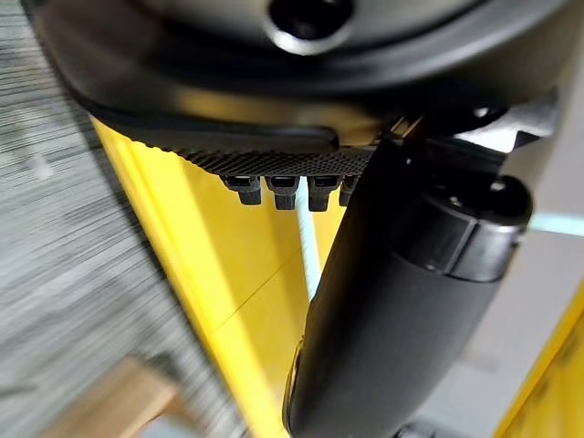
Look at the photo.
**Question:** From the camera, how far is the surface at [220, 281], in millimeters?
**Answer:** About 707 mm.

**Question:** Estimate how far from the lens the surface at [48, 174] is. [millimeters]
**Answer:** About 535 mm.

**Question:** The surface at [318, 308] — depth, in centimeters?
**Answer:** About 7.5 cm.

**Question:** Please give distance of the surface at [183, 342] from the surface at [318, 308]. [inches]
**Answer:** About 39.7 in.

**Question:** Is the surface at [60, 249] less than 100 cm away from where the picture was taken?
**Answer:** Yes.

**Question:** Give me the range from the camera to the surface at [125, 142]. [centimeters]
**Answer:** About 45.2 cm.

